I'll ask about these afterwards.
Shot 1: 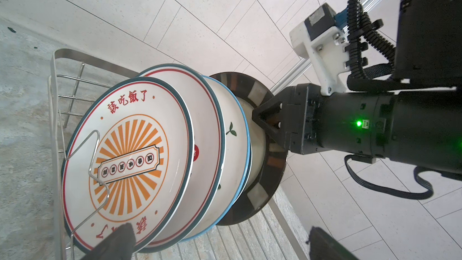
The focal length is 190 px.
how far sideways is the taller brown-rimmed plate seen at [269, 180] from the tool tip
right: 6.8 centimetres
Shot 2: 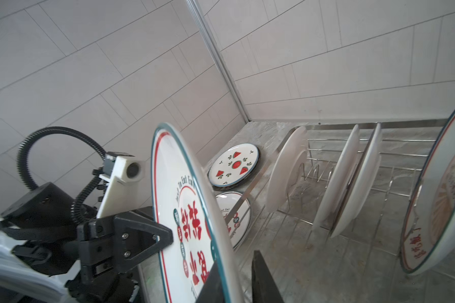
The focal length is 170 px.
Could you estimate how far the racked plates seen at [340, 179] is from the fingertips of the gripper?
20.2 centimetres
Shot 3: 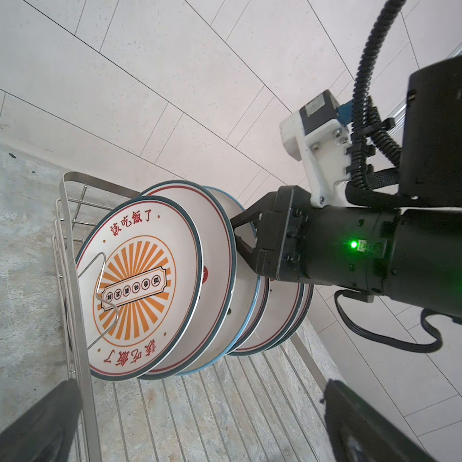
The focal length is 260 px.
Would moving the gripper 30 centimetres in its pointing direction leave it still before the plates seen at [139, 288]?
no
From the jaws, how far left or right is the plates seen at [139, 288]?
left: 6.1 centimetres
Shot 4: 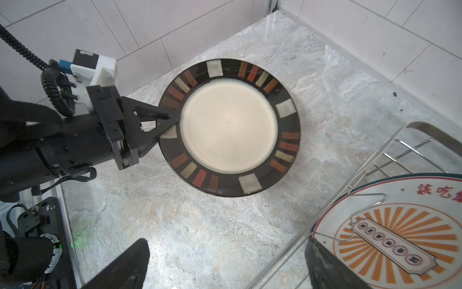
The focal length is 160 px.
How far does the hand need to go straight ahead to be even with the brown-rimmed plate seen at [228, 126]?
19.1 centimetres
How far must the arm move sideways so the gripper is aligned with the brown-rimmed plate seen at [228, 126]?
right: 1.3 centimetres
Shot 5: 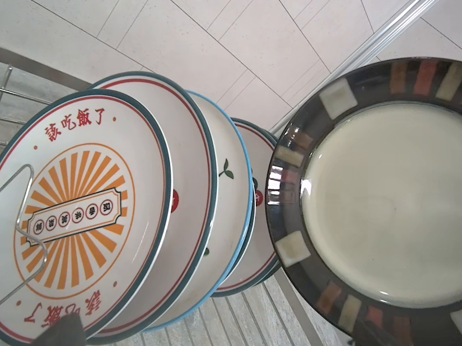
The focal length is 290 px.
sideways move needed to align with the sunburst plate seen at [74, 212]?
left: 10.7 centimetres
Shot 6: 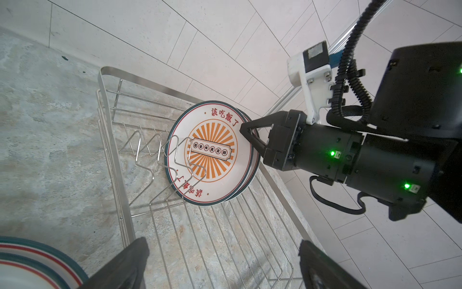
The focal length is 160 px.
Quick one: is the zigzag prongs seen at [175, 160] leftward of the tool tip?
yes
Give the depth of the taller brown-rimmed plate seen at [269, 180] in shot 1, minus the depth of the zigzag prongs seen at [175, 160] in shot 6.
-6.9 centimetres
